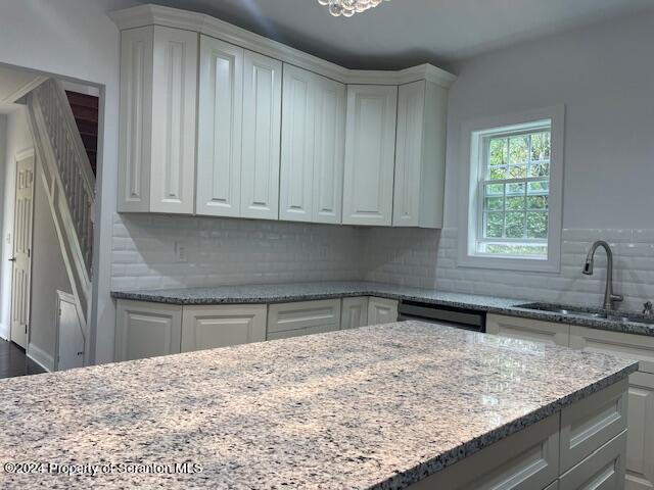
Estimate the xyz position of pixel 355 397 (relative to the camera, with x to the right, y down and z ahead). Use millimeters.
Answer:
(59, 323, 1066)

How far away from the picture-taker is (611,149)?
9.89ft

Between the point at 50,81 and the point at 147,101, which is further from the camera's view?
the point at 50,81

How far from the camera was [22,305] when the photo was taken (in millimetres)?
5160

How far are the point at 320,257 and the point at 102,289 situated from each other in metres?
1.78

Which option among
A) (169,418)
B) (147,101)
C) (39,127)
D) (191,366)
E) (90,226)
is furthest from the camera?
(39,127)

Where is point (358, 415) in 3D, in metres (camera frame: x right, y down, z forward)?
(0.06, 0.32, 0.96)

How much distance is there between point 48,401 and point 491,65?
3.52m

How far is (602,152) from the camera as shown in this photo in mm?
3053

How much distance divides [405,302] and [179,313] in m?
1.47

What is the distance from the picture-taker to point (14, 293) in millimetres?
5422

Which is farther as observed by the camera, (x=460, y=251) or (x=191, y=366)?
(x=460, y=251)

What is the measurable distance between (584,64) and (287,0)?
187cm

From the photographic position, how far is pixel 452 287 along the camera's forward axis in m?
3.81

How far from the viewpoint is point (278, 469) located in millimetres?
730

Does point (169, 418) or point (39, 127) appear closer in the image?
point (169, 418)

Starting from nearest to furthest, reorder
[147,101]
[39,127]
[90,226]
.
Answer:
1. [147,101]
2. [90,226]
3. [39,127]

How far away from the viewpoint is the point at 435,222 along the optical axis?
3852mm

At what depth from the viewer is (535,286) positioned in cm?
332

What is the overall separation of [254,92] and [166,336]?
1.62m

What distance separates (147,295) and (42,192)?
8.48 ft

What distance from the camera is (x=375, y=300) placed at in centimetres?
356

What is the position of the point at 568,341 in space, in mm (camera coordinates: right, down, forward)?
(1232, 492, 2572)
